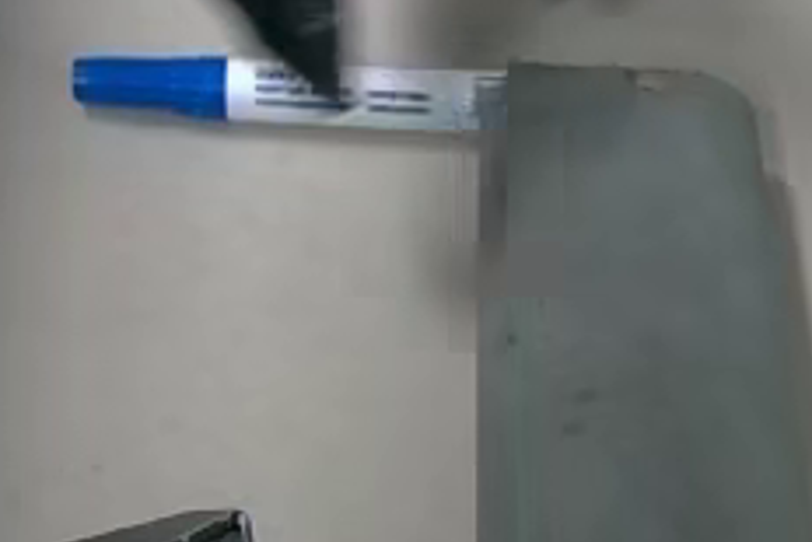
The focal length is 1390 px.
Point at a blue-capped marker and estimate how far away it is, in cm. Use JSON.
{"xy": [201, 85], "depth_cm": 26.5}
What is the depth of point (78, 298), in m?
0.244
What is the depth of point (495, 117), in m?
0.268
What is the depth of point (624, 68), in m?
0.277
